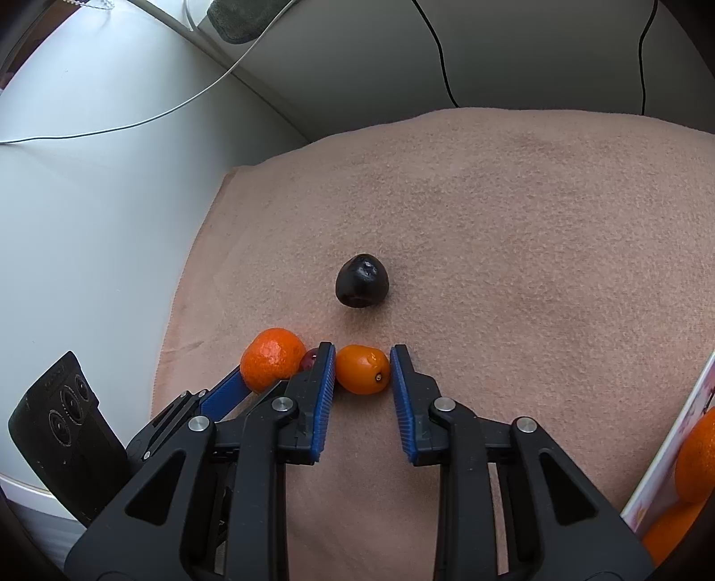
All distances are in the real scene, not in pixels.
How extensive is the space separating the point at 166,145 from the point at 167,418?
0.295 metres

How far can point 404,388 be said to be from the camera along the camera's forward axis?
0.295ft

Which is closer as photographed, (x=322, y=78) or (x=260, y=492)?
(x=260, y=492)

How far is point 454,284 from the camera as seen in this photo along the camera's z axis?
121mm

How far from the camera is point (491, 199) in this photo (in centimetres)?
12.3

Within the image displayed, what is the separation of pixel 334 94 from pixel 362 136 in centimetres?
18.1

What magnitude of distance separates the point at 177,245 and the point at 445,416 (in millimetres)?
327

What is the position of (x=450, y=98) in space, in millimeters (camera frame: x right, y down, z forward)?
(106, -215, 257)

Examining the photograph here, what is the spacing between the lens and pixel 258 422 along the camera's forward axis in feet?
0.226

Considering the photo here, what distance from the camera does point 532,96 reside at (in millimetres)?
207

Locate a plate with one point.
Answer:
(666, 465)

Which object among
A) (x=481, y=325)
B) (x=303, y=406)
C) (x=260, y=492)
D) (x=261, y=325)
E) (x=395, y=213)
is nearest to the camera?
(x=260, y=492)

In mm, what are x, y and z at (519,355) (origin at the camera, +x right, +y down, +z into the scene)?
(66, 30, 96)

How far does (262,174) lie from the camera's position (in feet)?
0.855

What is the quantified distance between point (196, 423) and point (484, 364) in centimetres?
10.8

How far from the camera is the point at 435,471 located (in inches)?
3.81

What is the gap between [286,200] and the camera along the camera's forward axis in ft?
0.708

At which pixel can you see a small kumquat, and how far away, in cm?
(363, 369), 11.5 cm

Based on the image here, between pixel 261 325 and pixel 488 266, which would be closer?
pixel 488 266
